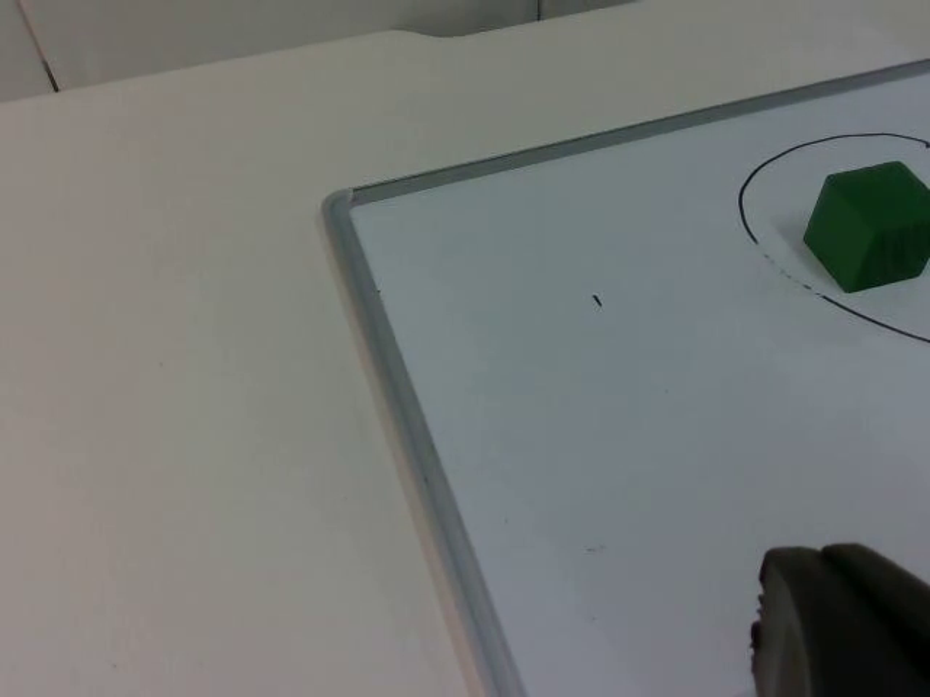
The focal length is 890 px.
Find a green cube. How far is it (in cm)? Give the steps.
Location: (866, 233)
Edges: (857, 170), (881, 285)
Size in the image = sqrt((881 - 857)^2 + (285 - 170)^2) = 117 px
True size ≈ 6.7 cm
Distance = focal length * true size / size in the image = 890 * 6.7 / 117 = 51.0 cm
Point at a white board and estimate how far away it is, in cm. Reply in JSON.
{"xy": [654, 407], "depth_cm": 46.9}
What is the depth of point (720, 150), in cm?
61.3
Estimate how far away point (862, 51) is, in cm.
69.7
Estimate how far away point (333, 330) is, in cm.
51.4
